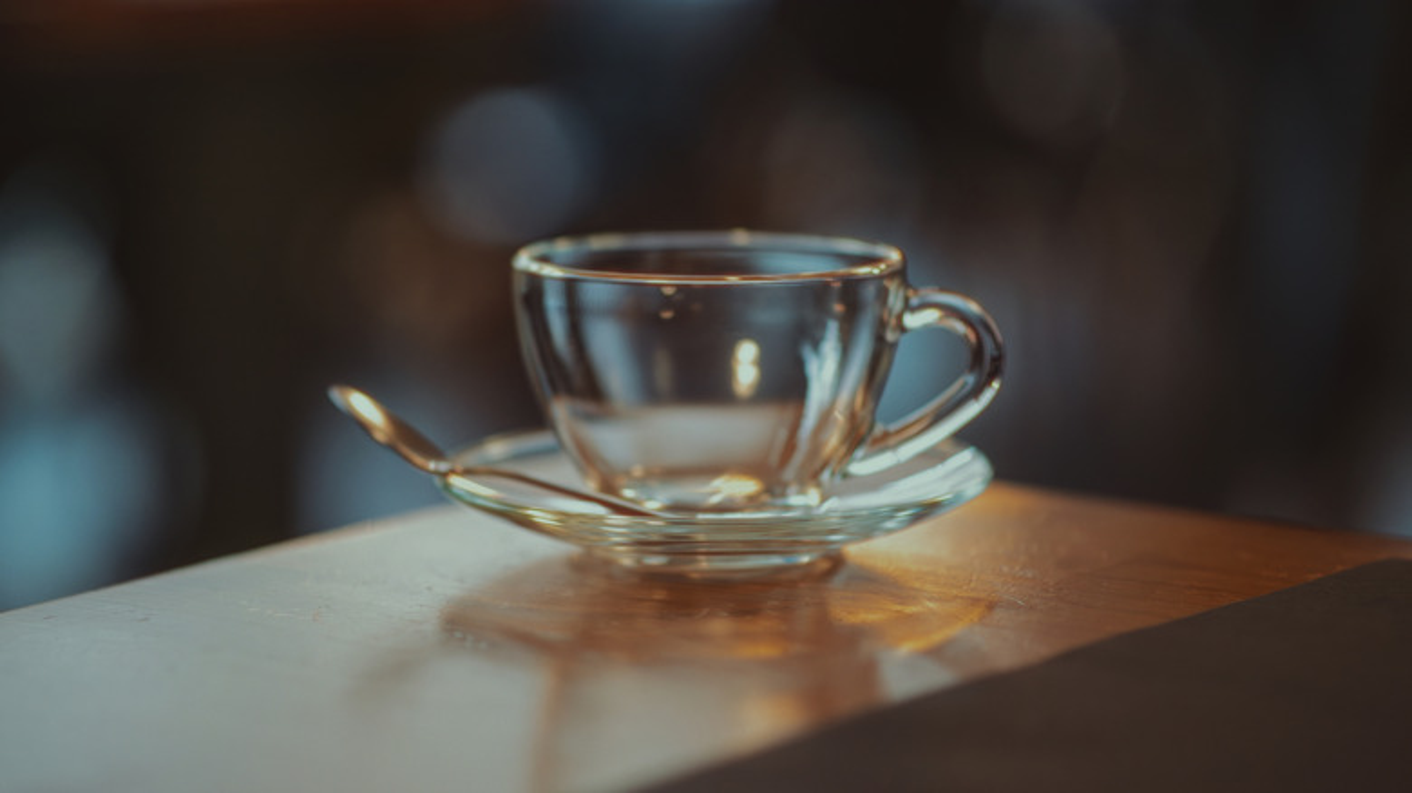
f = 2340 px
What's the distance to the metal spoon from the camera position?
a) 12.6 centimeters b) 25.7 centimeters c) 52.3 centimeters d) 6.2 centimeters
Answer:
c) 52.3 centimeters
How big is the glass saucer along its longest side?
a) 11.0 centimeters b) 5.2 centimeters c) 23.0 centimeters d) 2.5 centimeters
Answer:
a) 11.0 centimeters
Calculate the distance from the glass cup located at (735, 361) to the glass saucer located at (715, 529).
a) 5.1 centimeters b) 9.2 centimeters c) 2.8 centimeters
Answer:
a) 5.1 centimeters
